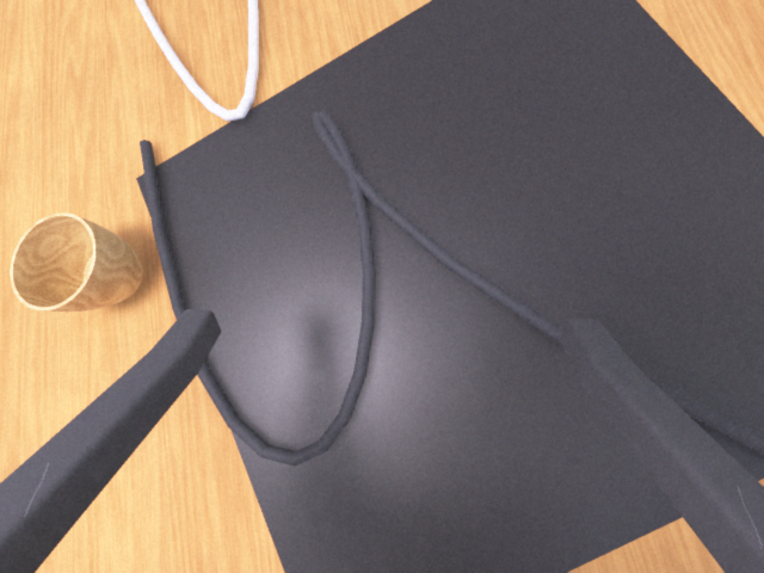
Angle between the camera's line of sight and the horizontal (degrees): 77°
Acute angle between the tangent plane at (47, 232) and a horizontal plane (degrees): 88°
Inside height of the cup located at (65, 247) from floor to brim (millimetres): 28 millimeters
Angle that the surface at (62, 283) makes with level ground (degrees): 75°
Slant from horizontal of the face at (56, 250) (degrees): 81°
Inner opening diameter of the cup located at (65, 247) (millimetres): 43 millimeters
